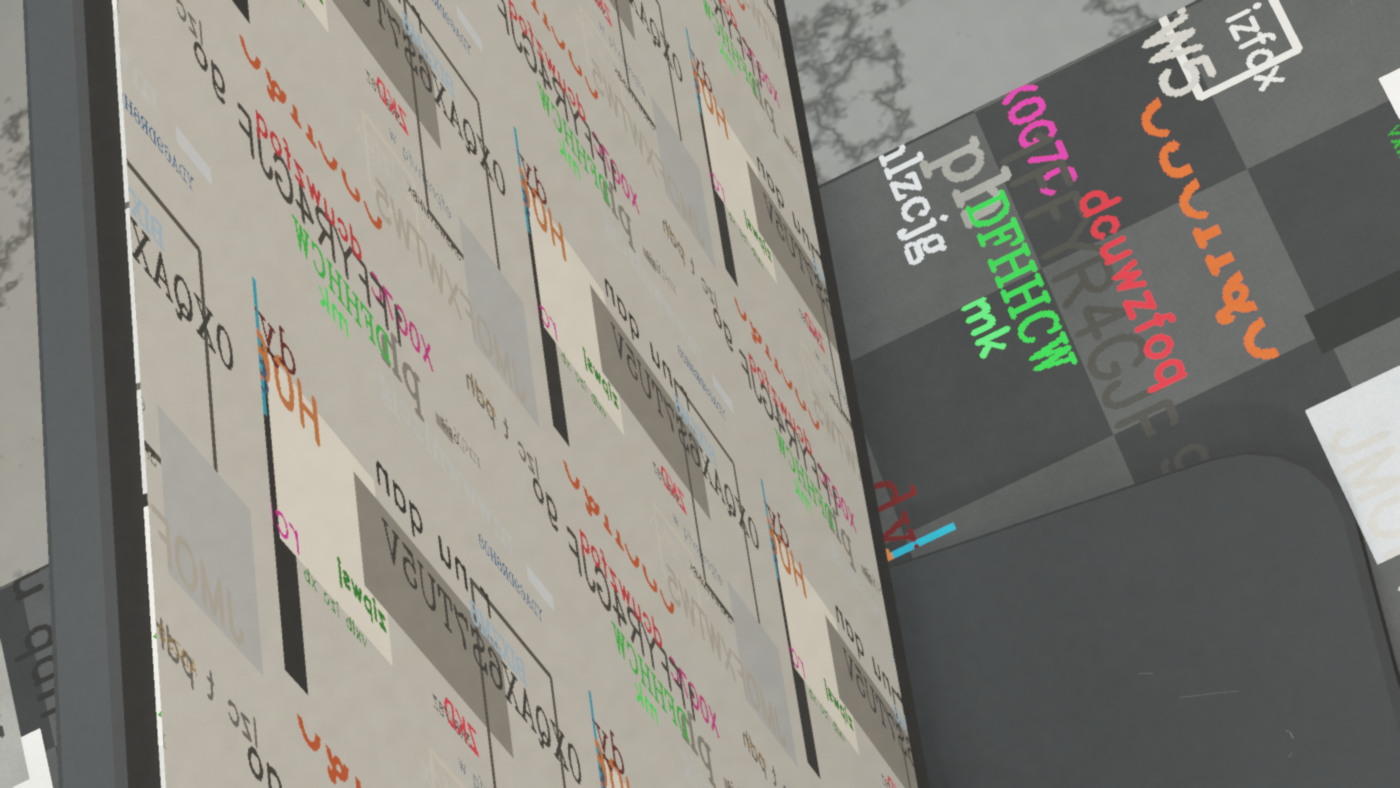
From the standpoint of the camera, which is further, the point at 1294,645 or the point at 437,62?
the point at 1294,645

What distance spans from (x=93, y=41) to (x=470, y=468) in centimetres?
11.0

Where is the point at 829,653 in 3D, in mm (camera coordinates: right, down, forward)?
(23, 46, 798)

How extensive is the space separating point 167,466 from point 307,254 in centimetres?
8.0

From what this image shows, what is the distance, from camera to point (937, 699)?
0.931 metres

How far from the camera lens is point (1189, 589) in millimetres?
923

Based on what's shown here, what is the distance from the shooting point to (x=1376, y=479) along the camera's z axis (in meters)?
0.932

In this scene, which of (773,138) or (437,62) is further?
(773,138)

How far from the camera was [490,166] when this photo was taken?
689 mm

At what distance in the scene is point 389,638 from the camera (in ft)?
1.863

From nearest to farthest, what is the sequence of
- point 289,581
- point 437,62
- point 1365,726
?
point 289,581, point 437,62, point 1365,726

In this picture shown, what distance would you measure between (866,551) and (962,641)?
8.7cm

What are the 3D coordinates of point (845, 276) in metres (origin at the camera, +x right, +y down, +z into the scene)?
(0.033, -0.026, 1.014)

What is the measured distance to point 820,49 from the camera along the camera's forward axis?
230.7cm

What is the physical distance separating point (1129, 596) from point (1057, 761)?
3.9cm

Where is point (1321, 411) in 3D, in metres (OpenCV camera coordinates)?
(0.130, 0.004, 0.946)

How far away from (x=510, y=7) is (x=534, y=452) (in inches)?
4.05

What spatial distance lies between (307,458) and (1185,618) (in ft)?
1.277

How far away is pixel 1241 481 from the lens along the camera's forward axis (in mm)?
932

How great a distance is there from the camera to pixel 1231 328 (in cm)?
96.6

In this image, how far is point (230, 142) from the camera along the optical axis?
22.56 inches

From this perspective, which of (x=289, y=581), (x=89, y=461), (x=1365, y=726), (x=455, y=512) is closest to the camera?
(x=89, y=461)

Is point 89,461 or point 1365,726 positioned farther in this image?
point 1365,726
